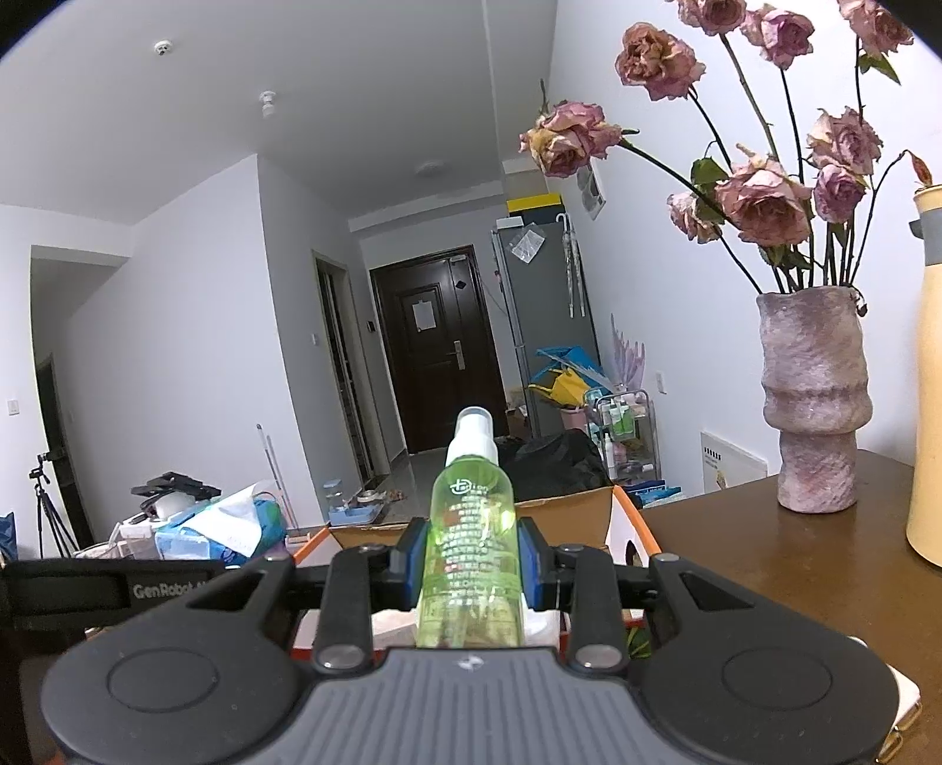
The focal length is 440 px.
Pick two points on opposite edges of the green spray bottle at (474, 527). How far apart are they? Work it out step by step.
Real span ≈ 2.6 cm
Endpoints: (428, 527), (517, 527)
Span in pixels = 517 − 428 = 89 px
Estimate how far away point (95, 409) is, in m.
2.649
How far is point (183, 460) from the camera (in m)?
2.630
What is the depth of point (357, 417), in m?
3.765
